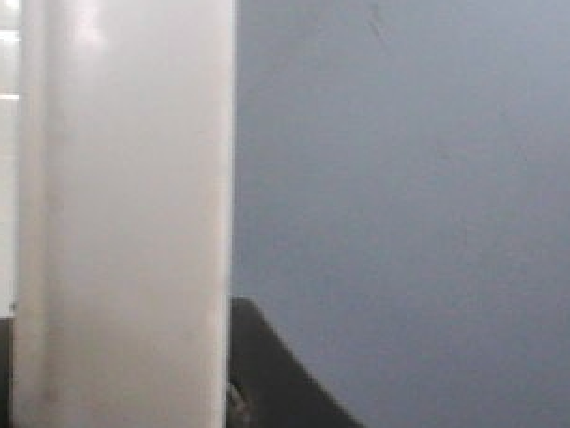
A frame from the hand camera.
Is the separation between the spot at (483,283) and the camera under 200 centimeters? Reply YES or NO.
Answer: YES.
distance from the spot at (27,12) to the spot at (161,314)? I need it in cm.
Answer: Around 3.1 centimeters.
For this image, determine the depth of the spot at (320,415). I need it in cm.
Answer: Around 9.4 centimeters.
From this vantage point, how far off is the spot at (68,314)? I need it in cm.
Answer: Around 8.5 centimeters.
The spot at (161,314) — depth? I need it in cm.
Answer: Around 8.6 centimeters.
